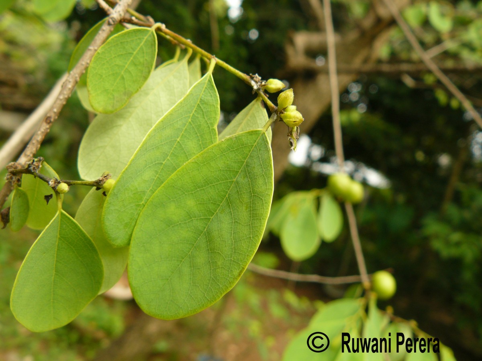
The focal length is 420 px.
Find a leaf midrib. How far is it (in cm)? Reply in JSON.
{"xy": [214, 212], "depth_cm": 10.6}
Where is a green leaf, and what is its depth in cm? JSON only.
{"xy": [201, 228], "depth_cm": 10.5}
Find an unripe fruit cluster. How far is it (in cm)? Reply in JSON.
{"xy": [288, 109], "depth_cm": 10.7}
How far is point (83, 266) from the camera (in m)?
0.11
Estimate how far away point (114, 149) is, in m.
0.12
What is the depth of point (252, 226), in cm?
10.6
